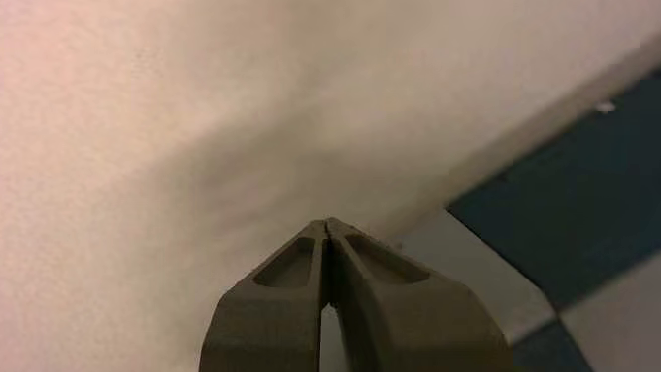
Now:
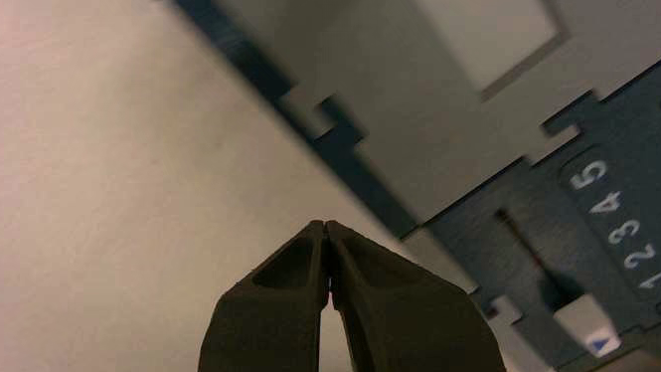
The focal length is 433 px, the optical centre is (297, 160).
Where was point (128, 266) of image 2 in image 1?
out of view
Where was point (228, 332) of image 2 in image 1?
on the gripper
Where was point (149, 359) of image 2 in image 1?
out of view
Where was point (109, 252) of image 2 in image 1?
out of view
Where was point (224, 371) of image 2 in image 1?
on the gripper
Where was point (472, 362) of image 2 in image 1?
on the gripper
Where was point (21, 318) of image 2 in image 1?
out of view
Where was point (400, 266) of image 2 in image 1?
on the gripper
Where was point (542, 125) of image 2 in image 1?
out of view
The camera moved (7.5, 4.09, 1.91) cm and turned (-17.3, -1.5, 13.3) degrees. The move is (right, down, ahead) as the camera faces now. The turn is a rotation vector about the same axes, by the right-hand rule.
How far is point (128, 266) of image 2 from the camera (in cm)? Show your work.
Match in image 1: out of view, so can't triangulate
Estimated depth: about 25.0 cm
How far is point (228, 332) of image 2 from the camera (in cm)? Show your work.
Match in image 1: it moves with the camera, so can't triangulate
Estimated depth: about 7.3 cm
